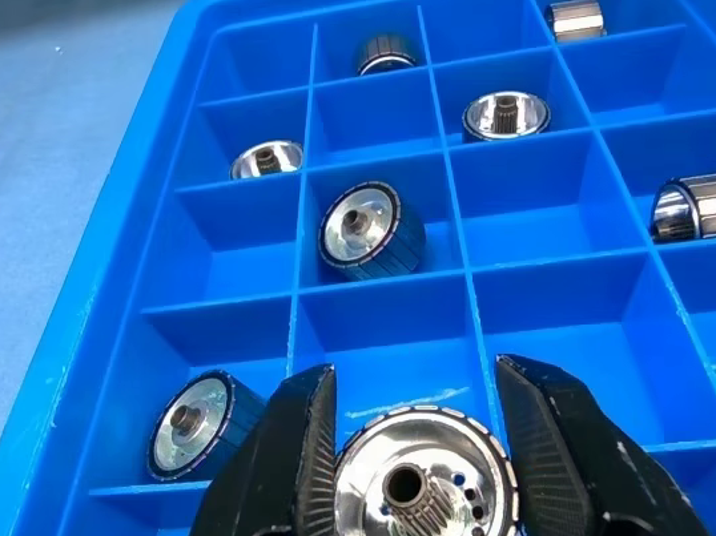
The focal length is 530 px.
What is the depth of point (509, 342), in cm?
17.2
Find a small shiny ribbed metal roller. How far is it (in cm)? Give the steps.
Position in the image: (574, 20)
Endpoints: (548, 24), (602, 15)
Size in the image = sqrt((602 - 548)^2 + (24 - 15)^2) = 55 px
Real size ≈ 2.2 cm
Depth = focal length * real size / size in the image = 530 * 2.2 / 55 = 21.2 cm
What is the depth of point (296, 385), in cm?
9.4
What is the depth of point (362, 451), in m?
0.12
